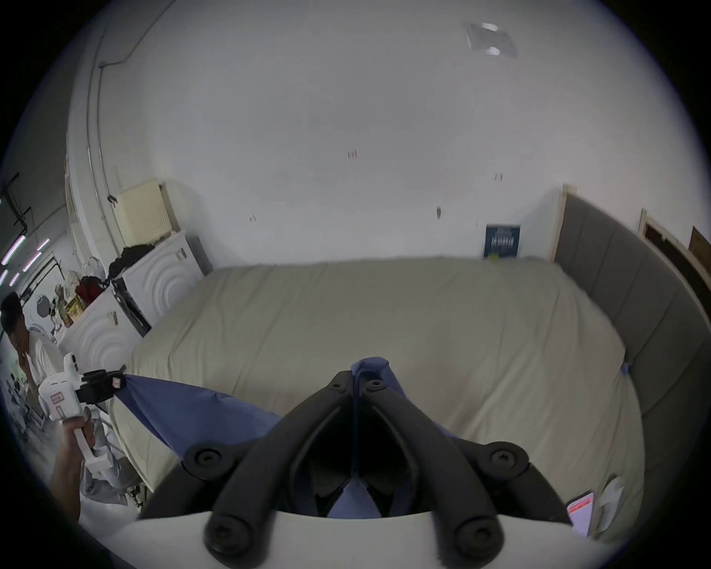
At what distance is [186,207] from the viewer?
1.148 m

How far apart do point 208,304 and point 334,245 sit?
71.6cm

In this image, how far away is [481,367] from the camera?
0.416 m

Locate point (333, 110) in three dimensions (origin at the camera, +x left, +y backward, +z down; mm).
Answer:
(95, -681, -727)

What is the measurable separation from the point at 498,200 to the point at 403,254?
20.39 inches

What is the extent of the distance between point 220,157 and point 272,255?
686 millimetres

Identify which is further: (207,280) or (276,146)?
(207,280)

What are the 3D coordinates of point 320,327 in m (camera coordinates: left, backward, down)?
(0.111, -0.647, 0.135)

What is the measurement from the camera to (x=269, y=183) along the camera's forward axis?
93.8cm

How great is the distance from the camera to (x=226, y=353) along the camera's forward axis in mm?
599

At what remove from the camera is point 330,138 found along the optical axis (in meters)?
0.757

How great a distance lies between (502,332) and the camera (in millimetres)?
474

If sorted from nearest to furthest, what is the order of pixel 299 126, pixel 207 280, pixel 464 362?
pixel 464 362 < pixel 299 126 < pixel 207 280

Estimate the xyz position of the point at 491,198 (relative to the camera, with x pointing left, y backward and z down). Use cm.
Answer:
(-58.4, -73.4, -37.2)

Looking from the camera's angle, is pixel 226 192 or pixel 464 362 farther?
pixel 226 192

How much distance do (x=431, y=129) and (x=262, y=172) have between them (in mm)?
822

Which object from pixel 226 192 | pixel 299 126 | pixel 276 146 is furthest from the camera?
pixel 226 192

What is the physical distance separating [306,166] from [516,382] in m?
1.090

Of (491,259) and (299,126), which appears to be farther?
(491,259)

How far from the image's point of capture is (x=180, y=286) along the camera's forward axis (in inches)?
43.54

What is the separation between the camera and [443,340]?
0.514 metres

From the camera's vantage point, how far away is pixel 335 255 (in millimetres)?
1087

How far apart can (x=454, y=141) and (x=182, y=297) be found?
176.4cm
